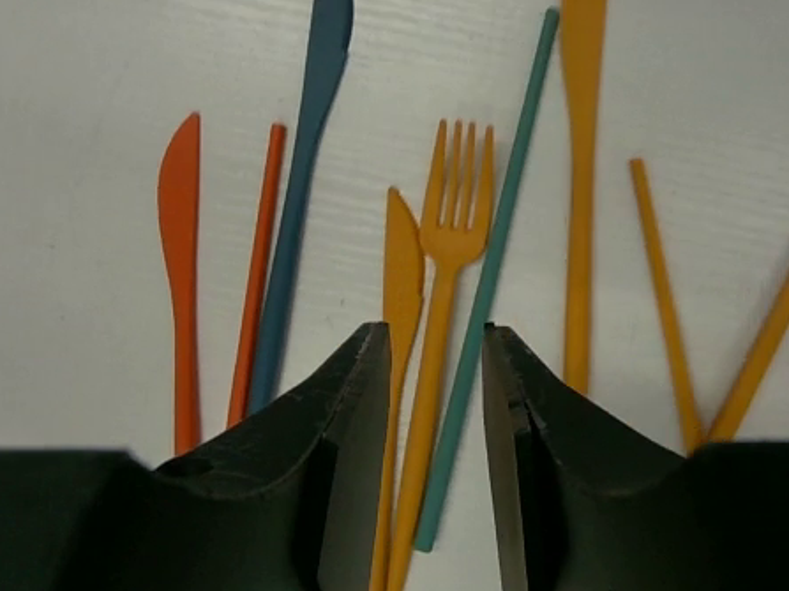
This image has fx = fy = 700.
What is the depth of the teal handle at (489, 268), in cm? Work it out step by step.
Real span ≈ 18.8 cm
Edge pixels: (422, 551), (552, 9)
Apparent span = √((552 − 422)² + (551 − 9)²) = 557 px
Distance from the camera = focal length × real span / apparent span = 700 × 18.8 / 557 = 23.6 cm
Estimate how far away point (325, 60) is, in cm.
23.1
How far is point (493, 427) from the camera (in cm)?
11.8
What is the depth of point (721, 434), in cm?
22.7
